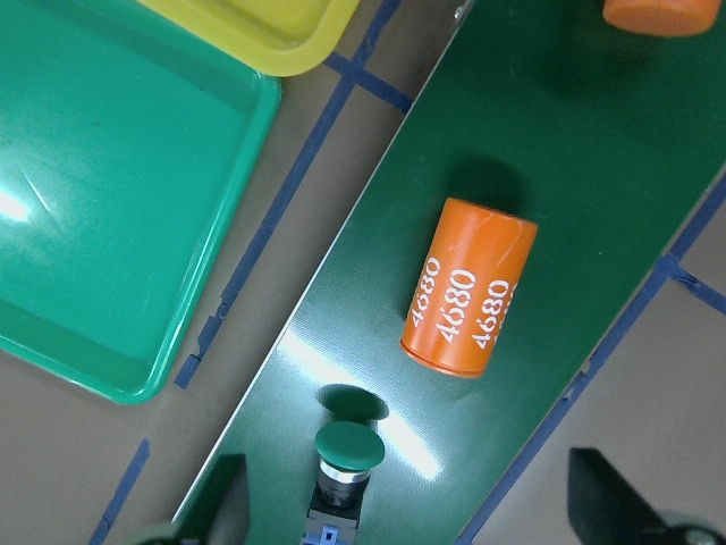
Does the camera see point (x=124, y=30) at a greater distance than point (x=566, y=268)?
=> yes
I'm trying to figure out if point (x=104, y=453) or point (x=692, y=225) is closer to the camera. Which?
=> point (x=692, y=225)
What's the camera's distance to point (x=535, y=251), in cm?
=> 28.0 centimeters
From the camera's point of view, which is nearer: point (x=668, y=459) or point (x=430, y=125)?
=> point (x=430, y=125)
